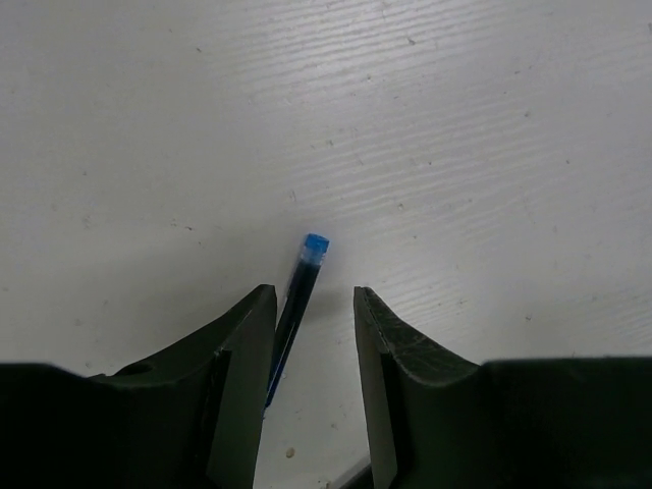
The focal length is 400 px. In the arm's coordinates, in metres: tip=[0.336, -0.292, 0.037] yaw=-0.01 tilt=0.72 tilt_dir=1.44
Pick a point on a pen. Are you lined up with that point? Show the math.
Pen: pixel (316, 245)
Where the gripper would land if lowered vertically: (310, 281)
Gap right in the picture ~ 0.003 m
Gap up in the picture ~ 0.015 m
Picture right, in the arm's axes = (cos(yaw), sin(yaw)) = (cos(-0.01), sin(-0.01)) = (1.000, -0.010)
Picture up, in the arm's axes = (-sin(yaw), cos(yaw)) = (0.010, 1.000)
Move = gap right * picture right + gap up * picture up = 0.003 * (1.000, -0.010) + 0.015 * (0.010, 1.000) = (0.003, 0.015) m
Target = tip + move = (0.336, -0.292) + (0.003, 0.015) = (0.339, -0.277) m
Length of the move = sqrt(0.003**2 + 0.015**2) = 0.015 m
Lined up (within 0.02 m)? 0.015 < 0.02, so yes
